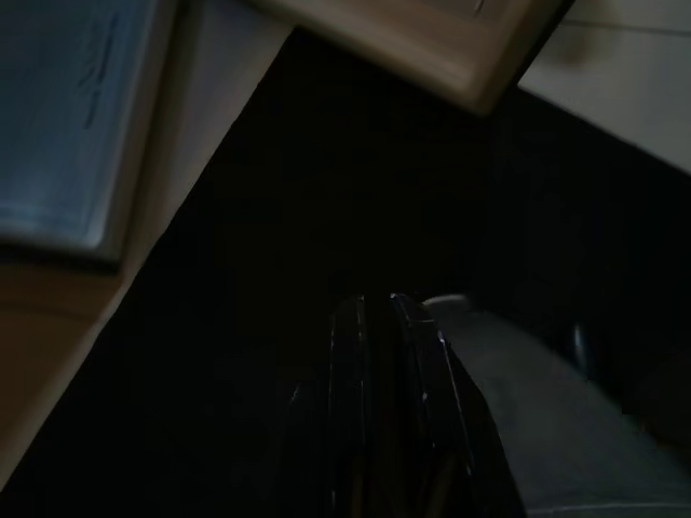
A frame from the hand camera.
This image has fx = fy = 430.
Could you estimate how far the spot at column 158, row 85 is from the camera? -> 25.2 inches
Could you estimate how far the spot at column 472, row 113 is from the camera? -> 25.5 inches
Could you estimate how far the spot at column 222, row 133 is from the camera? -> 26.1 inches
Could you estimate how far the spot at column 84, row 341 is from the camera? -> 25.7 inches
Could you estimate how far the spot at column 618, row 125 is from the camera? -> 25.5 inches
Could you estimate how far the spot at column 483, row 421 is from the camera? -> 2.7 inches
